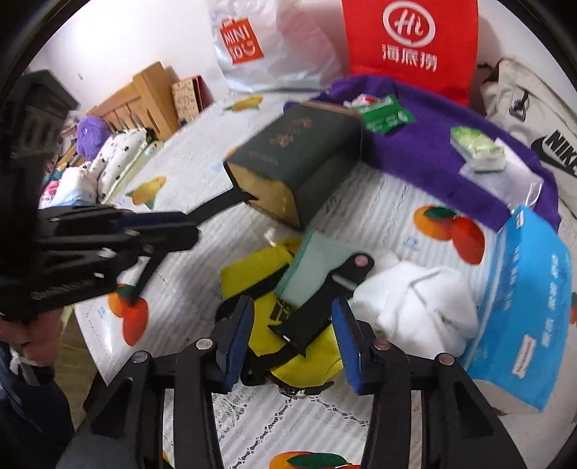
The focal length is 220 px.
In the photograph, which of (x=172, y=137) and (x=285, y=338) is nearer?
(x=285, y=338)

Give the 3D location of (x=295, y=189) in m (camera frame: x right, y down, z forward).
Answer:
(0.002, -0.039, 0.151)

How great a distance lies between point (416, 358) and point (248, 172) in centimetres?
16.2

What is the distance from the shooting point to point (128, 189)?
0.289m

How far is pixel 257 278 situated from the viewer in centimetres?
15.6

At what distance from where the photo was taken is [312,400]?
126mm

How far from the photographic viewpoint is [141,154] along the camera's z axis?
2.792 feet

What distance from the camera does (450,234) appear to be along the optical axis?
6.72 inches

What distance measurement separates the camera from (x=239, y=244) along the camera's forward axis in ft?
0.661

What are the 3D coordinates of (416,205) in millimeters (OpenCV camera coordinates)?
(121, -39, 191)

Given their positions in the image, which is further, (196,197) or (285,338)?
(196,197)

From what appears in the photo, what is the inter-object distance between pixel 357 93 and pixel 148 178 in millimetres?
361

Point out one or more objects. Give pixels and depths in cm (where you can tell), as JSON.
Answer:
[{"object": "pale green cloth", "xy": [314, 267], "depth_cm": 16.2}, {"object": "blue tissue pack", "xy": [523, 299]}, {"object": "tin", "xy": [299, 159], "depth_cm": 15.4}, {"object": "white cloth", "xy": [421, 303], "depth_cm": 10.9}, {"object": "yellow cloth", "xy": [252, 270], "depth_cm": 16.2}]

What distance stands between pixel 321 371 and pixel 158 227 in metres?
0.128

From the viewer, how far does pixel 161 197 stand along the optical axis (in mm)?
259

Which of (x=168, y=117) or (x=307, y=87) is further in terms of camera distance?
(x=168, y=117)

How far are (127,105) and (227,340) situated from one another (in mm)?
1323

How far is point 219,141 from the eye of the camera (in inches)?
11.87
